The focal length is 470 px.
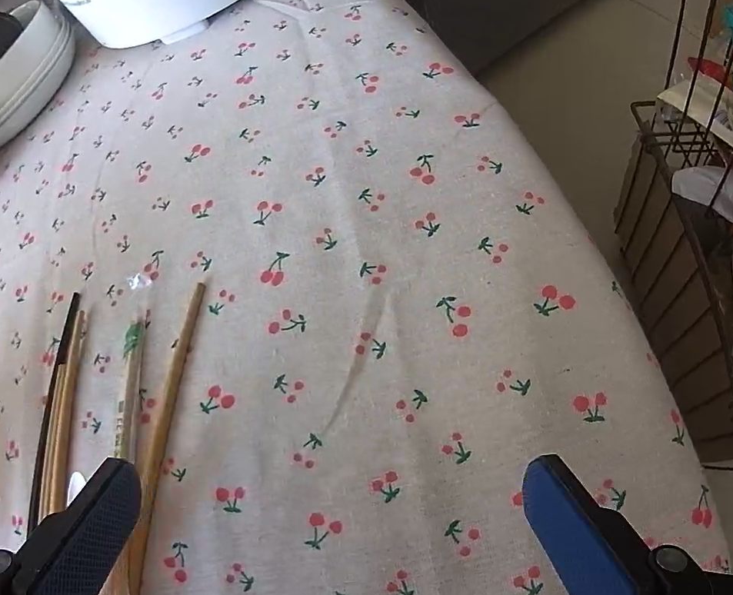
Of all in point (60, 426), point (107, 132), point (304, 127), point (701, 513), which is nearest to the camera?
point (701, 513)

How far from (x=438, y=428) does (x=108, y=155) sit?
11.02 inches

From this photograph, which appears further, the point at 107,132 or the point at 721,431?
the point at 107,132

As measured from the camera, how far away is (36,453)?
20.9cm

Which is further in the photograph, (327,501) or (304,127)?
(304,127)

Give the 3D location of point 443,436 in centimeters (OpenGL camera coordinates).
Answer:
(2.9, -5.2, -17.2)

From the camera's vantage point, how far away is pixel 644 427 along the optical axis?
154 mm

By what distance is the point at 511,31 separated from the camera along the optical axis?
0.58 m

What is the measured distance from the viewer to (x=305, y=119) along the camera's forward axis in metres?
0.26

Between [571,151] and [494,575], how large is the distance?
0.55 m

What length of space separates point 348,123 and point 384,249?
0.08 metres

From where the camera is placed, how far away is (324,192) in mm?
231

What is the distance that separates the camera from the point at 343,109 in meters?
0.25

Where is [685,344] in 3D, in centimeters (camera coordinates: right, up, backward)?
(25.8, -3.3, -31.8)

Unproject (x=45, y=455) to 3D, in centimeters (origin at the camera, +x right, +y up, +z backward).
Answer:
(-17.3, -8.4, -20.3)

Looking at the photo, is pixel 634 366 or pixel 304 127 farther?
pixel 304 127

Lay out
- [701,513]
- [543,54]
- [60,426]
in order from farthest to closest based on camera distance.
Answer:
[543,54] → [60,426] → [701,513]

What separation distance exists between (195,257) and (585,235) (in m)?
0.19

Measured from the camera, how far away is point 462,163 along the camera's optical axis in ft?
0.72

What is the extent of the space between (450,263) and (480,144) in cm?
6.8

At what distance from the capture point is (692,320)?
301 millimetres

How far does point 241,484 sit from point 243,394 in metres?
0.04

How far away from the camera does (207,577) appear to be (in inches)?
6.57
